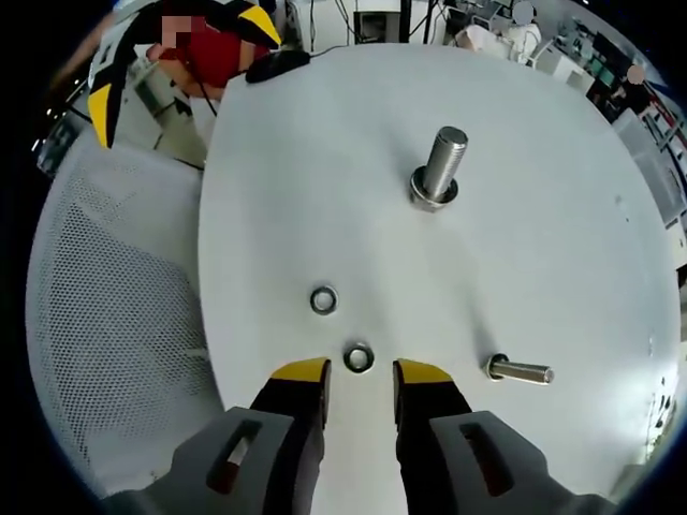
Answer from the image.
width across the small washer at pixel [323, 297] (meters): 0.018
